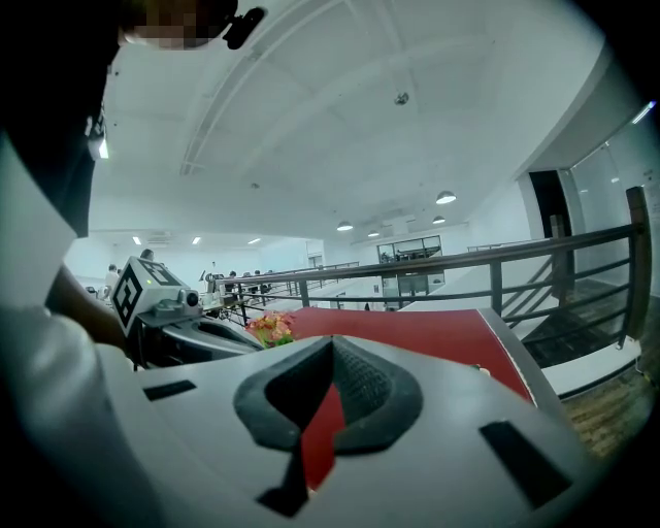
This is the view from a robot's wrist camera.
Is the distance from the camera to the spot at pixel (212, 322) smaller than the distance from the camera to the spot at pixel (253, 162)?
Yes
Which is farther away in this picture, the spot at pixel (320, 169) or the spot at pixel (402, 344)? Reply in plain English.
Looks like the spot at pixel (320, 169).
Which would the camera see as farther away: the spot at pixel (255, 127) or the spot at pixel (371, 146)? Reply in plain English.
The spot at pixel (371, 146) is deeper.
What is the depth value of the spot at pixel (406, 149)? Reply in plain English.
Maybe 3.12 m.
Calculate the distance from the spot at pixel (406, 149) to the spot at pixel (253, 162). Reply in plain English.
Around 3.72 m.
